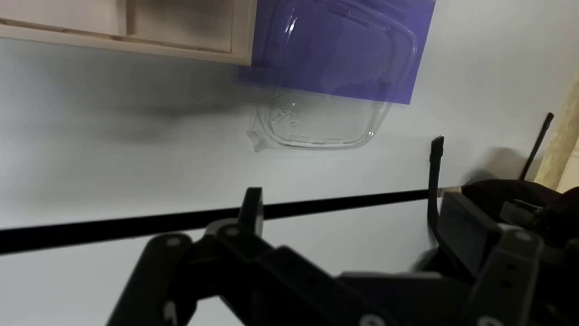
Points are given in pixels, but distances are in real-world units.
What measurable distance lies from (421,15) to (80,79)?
1.216ft

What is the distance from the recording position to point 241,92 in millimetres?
290

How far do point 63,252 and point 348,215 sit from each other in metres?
0.311

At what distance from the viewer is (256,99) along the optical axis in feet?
0.986

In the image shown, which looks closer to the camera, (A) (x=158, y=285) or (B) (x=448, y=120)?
(A) (x=158, y=285)

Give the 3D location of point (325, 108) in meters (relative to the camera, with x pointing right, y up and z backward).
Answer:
(0.037, 0.060, -0.355)

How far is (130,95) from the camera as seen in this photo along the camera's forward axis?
9.34 inches

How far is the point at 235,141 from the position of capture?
0.301 m

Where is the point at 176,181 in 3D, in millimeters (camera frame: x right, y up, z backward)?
(-96, -14, -278)

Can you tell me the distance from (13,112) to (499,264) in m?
0.258

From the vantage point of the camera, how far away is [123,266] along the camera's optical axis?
0.891 feet

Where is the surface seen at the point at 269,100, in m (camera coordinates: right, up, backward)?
(-0.020, 0.060, -0.310)

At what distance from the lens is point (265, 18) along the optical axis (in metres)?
0.282

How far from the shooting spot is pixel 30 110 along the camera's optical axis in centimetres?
20.6

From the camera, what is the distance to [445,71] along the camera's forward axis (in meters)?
0.474

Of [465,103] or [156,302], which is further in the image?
[465,103]

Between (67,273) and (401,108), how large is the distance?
397 mm

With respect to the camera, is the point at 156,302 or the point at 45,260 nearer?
the point at 156,302

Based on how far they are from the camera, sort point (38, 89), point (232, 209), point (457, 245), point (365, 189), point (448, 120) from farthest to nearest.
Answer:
point (448, 120) > point (365, 189) > point (232, 209) > point (38, 89) > point (457, 245)

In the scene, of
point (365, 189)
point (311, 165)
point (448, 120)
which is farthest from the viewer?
point (448, 120)

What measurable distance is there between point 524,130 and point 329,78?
2.013 feet

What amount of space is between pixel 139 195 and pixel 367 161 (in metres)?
0.276

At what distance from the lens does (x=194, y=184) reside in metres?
0.289
